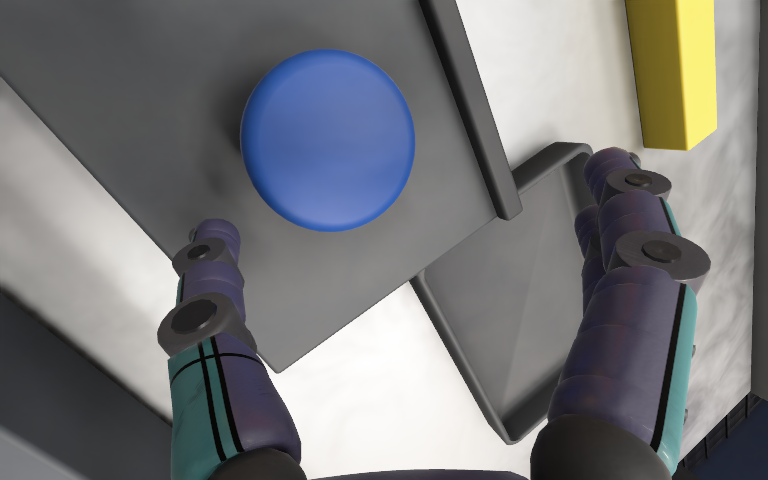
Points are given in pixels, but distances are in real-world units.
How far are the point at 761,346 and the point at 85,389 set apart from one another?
63.7 centimetres

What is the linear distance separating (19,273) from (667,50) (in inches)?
13.46

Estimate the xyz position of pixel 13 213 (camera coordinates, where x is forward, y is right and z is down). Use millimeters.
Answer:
(137, -140, -10)

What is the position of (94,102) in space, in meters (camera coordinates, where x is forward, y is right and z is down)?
(0.098, -0.078, -0.037)

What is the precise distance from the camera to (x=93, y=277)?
6.03 inches

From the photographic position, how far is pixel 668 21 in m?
0.21

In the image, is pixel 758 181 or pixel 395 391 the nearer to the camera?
pixel 395 391

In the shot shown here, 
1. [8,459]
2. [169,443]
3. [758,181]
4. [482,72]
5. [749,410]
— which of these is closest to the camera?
[8,459]

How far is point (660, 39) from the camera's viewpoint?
0.21 meters

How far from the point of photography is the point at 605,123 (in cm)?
24.3

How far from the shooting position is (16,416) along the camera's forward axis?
0.11 meters

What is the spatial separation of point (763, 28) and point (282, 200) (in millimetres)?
389

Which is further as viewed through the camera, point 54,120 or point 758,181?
point 758,181

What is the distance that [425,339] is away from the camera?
235mm

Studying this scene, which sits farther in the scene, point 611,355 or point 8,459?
point 8,459

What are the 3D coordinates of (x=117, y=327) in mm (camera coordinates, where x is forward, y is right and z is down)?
(162, -119, 39)

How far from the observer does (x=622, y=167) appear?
75mm

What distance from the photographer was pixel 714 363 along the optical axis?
1.367ft

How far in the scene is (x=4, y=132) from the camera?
13.0 cm

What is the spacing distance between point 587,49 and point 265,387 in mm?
256

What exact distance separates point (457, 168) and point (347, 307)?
72 millimetres

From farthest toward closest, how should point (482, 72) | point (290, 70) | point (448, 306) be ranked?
point (448, 306) → point (482, 72) → point (290, 70)
